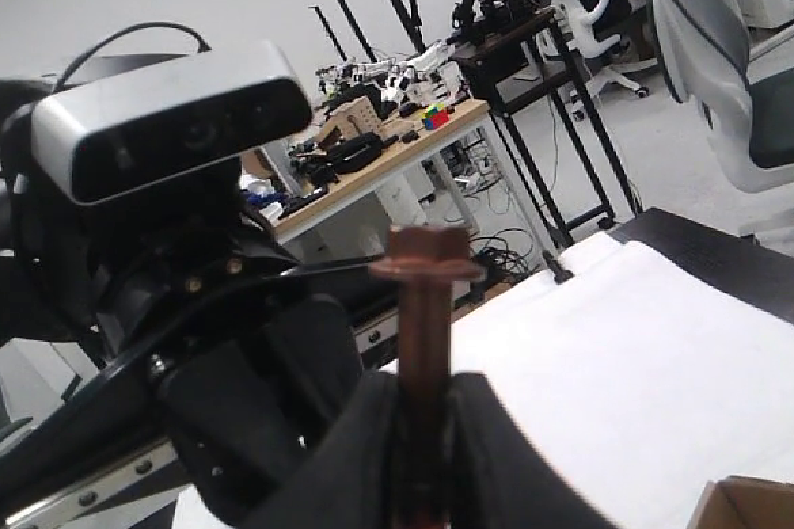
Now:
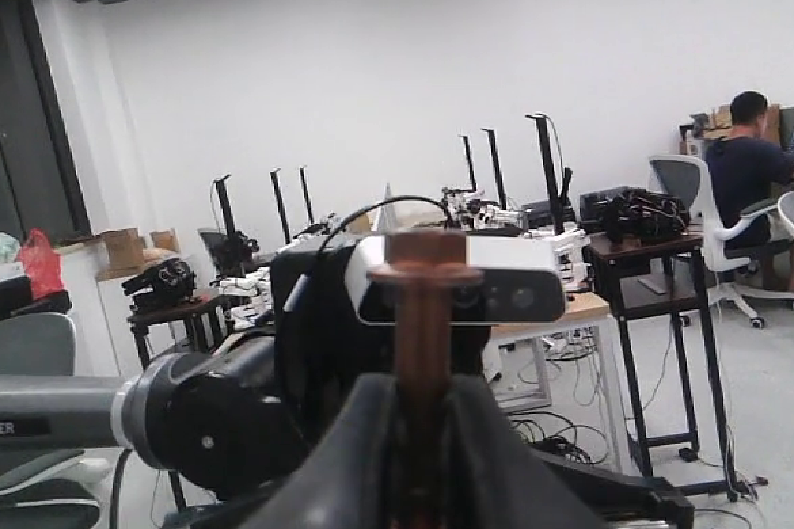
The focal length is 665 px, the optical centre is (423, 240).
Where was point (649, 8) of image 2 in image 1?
out of view
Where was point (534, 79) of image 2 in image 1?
out of view
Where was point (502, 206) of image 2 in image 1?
[373, 61]
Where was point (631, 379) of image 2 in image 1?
[530, 165]
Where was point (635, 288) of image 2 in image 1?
[513, 85]
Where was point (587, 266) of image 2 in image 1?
[459, 78]
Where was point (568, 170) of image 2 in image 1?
out of view
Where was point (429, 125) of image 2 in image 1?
[276, 8]
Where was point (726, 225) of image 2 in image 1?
[589, 9]
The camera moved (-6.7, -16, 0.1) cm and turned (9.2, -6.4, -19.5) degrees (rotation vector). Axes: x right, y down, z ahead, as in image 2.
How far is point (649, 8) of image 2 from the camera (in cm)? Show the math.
Same point in image 1: out of view, so can't triangulate
Depth by eye ≈ 467.0 cm
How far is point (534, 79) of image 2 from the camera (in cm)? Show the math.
Same point in image 1: out of view, so can't triangulate
Depth by eye ≈ 481.2 cm
